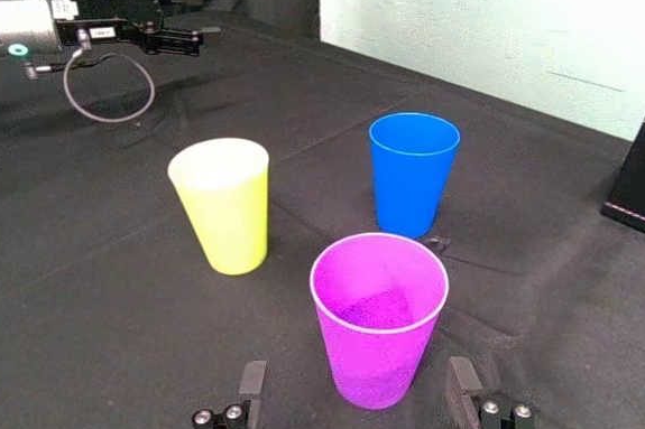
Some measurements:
How wide should I open the fingers to get around the yellow-green cup at (x=237, y=234)? I need it in inches. Format: JSON
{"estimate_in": 2.1}
which is nearer, the purple cup at (x=378, y=285) or the yellow-green cup at (x=237, y=234)
Format: JSON
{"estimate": "purple cup"}
Give me a length estimate for the yellow-green cup at (x=237, y=234). I need it in inches. Format: JSON
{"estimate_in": 3.6}
